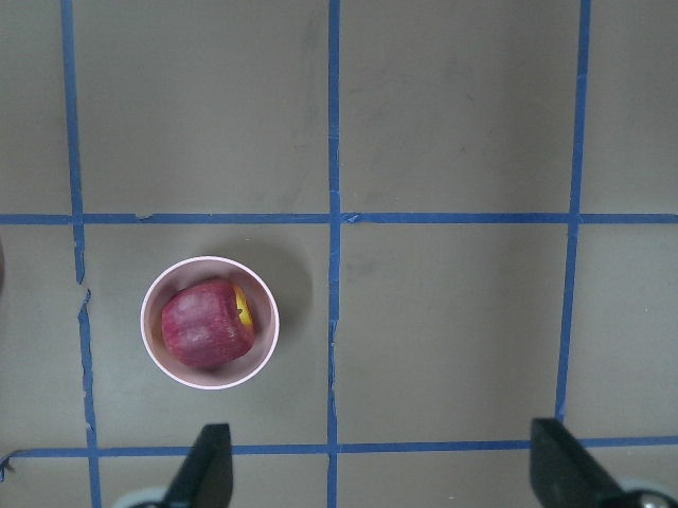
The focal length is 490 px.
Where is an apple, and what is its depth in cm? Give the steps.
Location: (208, 327)
Edge pixels: (164, 339), (248, 311)
Size in pixels = √((248 − 164)² + (339 − 311)²) = 89 px
True size ≈ 7.5 cm
Depth = focal length × true size / size in pixels = 490 × 7.5 / 89 = 41.3 cm
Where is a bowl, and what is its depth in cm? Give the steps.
Location: (189, 272)
Edge pixels: (209, 256), (209, 388)
Size in pixels = 388 − 256 = 132 px
True size ≈ 12.0 cm
Depth = focal length × true size / size in pixels = 490 × 12.0 / 132 = 44.5 cm
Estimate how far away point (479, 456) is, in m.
0.514
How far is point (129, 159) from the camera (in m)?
0.458
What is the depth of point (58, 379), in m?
0.484
